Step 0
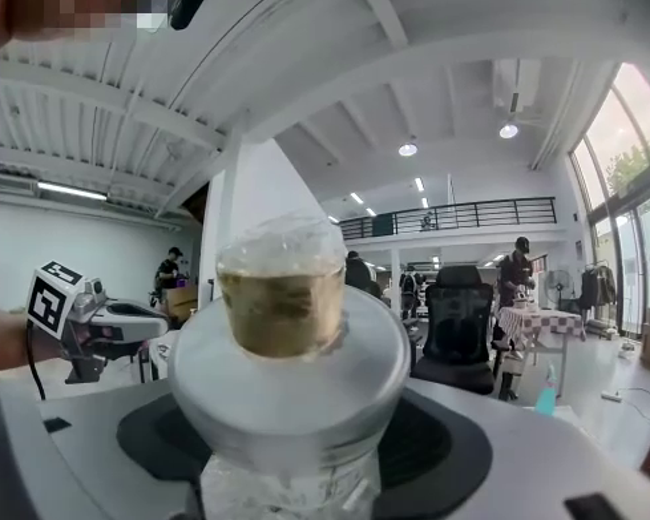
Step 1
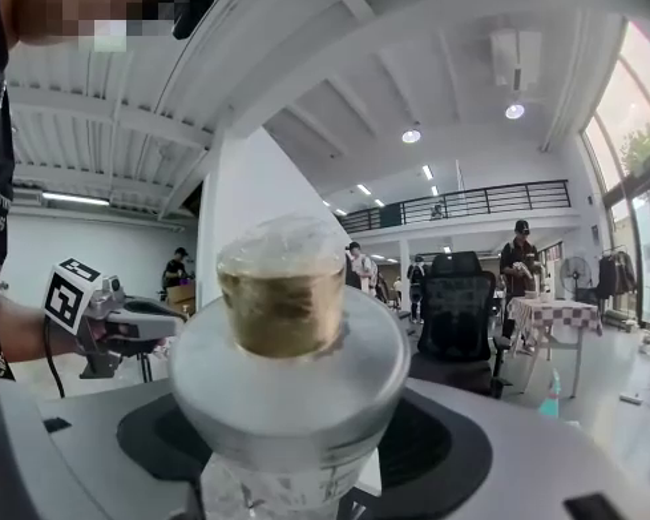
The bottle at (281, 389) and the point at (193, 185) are three hundred thirty-three centimetres apart.
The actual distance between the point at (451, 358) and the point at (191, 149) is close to three hundred forty-two centimetres.
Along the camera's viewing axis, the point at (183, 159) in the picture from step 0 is two hundred twenty-three centimetres out.
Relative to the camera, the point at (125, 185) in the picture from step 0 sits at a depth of two hundred sixteen centimetres.
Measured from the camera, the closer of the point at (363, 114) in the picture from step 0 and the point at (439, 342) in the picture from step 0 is the point at (439, 342) in the picture from step 0.
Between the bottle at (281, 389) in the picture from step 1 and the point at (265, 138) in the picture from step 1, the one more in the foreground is the bottle at (281, 389) in the picture from step 1.
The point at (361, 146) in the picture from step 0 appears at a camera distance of six hundred sixty-three centimetres.
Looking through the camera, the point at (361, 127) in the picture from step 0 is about five hundred sixty-one centimetres away.
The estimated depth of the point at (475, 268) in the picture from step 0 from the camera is one hundred forty-one centimetres.
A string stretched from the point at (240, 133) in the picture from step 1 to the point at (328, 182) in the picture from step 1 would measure six hundred twenty-six centimetres.
